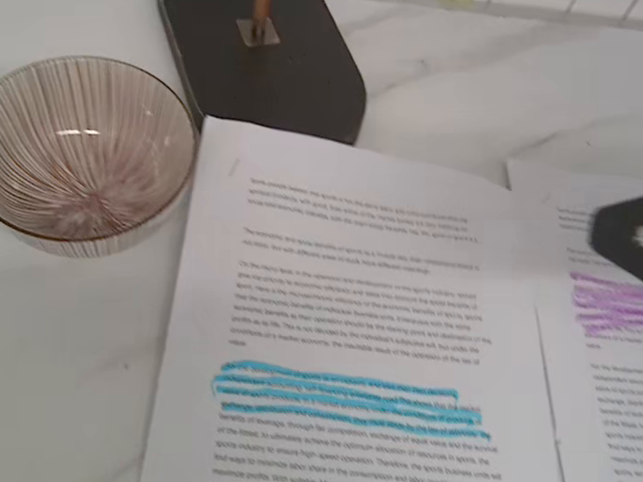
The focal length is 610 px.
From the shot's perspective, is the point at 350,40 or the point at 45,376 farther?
the point at 350,40

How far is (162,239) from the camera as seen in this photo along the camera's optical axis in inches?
13.78

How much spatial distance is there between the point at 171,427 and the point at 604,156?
1.177 feet

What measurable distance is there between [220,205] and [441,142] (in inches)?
6.55

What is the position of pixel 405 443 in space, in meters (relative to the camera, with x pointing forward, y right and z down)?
(0.317, 0.043, 0.099)

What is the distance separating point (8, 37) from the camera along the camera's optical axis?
0.407m

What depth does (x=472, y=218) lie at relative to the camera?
408mm

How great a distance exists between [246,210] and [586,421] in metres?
0.223

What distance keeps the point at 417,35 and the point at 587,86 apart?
13.9 centimetres

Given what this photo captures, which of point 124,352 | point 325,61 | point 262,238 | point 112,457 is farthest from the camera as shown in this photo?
point 325,61

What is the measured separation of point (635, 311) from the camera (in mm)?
397

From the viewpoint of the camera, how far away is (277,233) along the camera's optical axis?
1.209ft

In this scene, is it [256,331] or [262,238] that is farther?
[262,238]

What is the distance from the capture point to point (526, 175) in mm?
440

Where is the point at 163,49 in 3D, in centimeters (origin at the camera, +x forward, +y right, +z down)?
(43.0, -11.1, -12.5)

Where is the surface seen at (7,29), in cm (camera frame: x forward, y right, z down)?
(41.0, -21.4, -13.4)

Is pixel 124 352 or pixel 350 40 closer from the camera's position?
pixel 124 352

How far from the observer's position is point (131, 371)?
30.4cm

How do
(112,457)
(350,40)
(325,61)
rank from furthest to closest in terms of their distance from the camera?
(350,40) → (325,61) → (112,457)

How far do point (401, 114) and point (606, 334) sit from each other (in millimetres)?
190

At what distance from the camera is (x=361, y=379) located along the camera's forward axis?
0.330m

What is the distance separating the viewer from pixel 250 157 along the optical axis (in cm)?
38.3

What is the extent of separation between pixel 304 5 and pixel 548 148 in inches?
7.95
